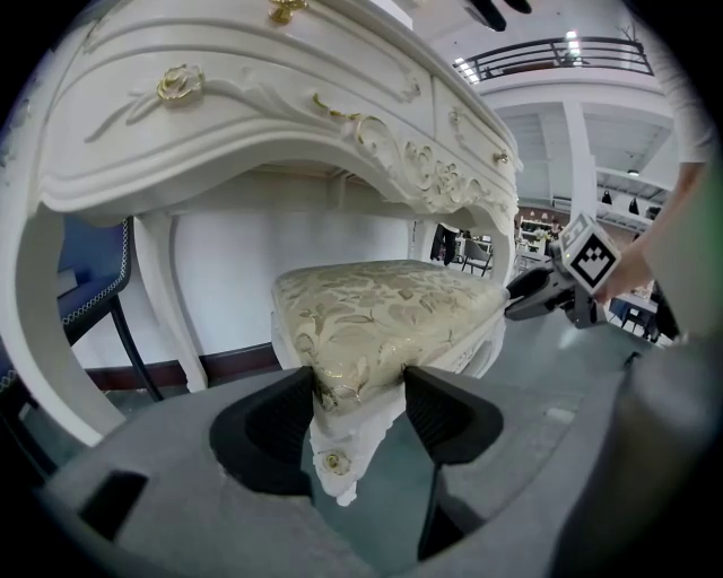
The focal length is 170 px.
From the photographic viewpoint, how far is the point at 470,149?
204mm

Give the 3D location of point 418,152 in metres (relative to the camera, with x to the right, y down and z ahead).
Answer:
(0.061, -0.143, 0.150)

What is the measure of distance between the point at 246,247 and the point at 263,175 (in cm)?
20.0

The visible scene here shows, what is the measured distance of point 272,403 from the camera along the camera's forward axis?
5.6 cm

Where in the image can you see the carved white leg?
[336, 462]

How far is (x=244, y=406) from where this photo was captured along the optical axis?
1.84 inches

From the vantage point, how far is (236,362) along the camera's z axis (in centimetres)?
48.0

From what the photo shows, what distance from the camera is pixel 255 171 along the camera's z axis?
0.34 m

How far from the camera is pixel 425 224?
0.68 meters

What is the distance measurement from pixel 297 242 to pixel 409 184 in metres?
0.41

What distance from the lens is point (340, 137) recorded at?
0.341 ft

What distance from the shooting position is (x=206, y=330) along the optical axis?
1.314 ft

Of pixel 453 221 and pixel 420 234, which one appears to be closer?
pixel 453 221

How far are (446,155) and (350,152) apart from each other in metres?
0.15

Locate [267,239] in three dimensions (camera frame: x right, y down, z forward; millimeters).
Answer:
(-266, -132, 439)

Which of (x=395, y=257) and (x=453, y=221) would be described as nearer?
(x=453, y=221)

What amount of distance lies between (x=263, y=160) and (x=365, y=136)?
82 mm

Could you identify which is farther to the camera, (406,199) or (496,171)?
(496,171)
